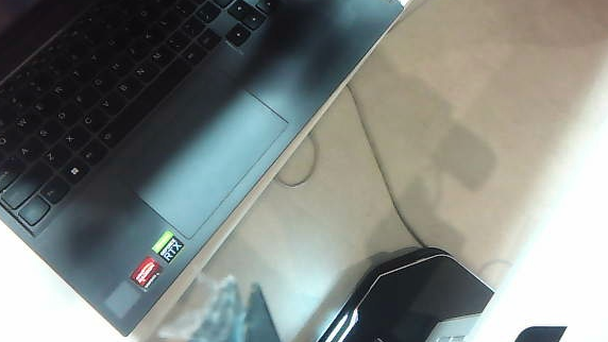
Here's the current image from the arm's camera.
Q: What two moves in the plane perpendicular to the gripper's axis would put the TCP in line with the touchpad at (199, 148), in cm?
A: left 6.4 cm / down 13.7 cm
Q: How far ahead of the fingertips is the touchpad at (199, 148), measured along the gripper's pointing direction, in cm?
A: 25.8 cm
